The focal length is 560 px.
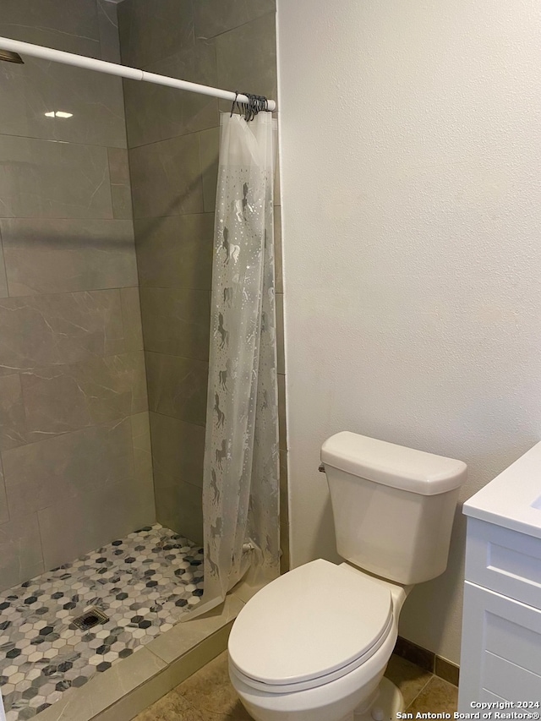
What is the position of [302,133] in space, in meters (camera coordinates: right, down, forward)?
(0.10, -0.74, 1.81)

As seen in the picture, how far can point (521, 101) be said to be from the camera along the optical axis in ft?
4.44

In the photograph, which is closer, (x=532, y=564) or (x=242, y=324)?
(x=532, y=564)

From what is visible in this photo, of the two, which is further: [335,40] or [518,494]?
[335,40]

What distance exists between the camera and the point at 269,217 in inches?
73.4

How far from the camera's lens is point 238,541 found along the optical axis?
2.04 metres

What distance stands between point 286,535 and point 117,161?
1.71 meters

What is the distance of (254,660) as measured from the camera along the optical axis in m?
1.32

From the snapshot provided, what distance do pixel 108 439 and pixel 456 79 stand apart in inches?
76.5

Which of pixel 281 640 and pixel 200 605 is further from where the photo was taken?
pixel 200 605

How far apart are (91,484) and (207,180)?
1.41m

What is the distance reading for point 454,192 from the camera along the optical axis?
4.93ft

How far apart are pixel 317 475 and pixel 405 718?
0.77 m

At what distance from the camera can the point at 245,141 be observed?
5.76 feet

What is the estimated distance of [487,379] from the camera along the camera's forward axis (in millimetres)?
1522

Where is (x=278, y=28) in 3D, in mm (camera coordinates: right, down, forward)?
(26, -1058, 1780)

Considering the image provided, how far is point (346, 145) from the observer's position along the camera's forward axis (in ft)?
5.61

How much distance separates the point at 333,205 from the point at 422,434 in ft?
2.52

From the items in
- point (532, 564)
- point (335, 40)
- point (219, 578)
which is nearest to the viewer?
point (532, 564)

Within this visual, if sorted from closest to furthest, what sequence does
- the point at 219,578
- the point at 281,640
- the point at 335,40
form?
the point at 281,640, the point at 335,40, the point at 219,578

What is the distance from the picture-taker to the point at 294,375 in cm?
200

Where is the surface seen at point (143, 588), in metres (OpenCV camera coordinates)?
(-0.51, 0.92, 2.26)

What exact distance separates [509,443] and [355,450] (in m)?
0.42
